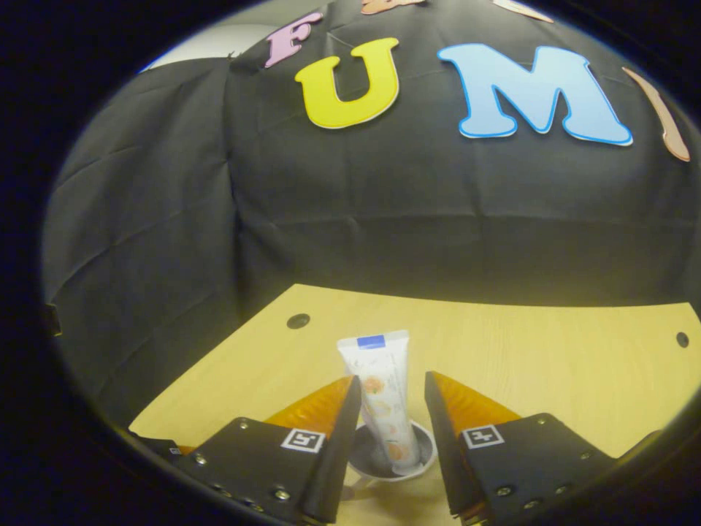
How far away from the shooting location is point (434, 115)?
379mm

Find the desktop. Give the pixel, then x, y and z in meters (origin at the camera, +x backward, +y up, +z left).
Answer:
[565,365], at (-0.198, -0.172, -0.303)

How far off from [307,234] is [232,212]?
43.0cm

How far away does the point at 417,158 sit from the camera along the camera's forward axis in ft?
1.466

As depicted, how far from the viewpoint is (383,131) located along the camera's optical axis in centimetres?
45.8

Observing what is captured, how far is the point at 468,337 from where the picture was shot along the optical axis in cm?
33.1

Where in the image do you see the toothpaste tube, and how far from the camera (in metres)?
(377, 372), 0.130 metres

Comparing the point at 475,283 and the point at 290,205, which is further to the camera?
the point at 290,205

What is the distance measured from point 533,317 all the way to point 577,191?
0.973ft

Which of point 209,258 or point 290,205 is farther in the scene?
point 209,258

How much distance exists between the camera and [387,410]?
0.407 ft

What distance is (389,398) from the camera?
125mm

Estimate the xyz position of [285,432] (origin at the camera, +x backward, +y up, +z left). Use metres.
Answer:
(-0.065, -0.072, 0.029)

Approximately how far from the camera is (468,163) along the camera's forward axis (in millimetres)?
388

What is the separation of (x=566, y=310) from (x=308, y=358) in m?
0.496

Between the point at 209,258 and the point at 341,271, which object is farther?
the point at 209,258

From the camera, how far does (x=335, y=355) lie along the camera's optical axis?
0.367 meters

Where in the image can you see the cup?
(426, 447)

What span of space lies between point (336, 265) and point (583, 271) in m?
0.656

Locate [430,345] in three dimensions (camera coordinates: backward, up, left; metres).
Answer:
(-0.339, -0.152, -0.124)
